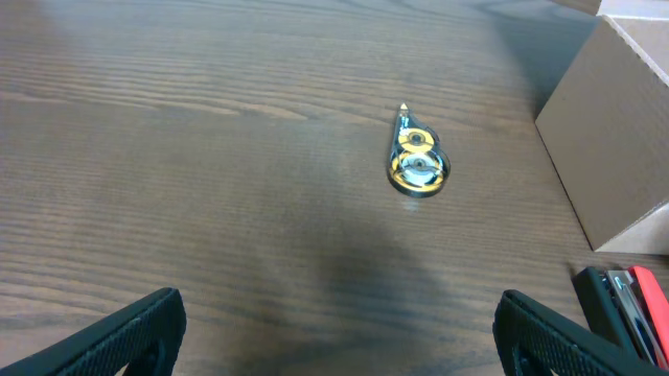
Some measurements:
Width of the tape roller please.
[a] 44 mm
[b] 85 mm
a

